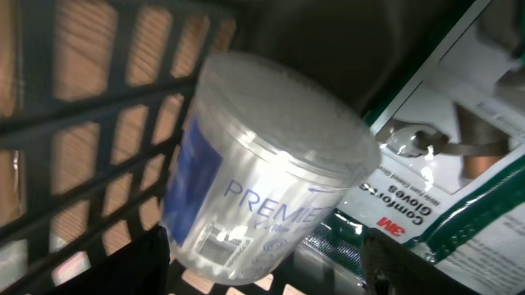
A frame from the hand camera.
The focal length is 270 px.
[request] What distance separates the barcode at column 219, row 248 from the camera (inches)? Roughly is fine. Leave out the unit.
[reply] 4
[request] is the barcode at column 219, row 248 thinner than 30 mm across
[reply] yes
